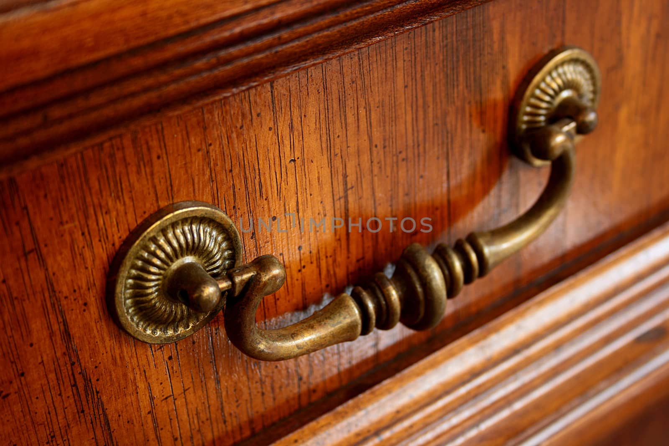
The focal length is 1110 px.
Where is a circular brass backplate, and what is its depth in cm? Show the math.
Position in the image: (160, 260)
Endpoints: (126, 330), (213, 207)
Size in pixels = √((213 - 126)² + (330 - 207)²) = 151 px
Physical size ≈ 2.9 cm
Distance from the camera = focal length · physical size / size in pixels = 1110 · 2.9 / 151 = 21.3 cm
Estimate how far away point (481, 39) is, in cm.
24.7
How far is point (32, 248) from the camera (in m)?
0.199
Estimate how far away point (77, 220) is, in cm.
20.2
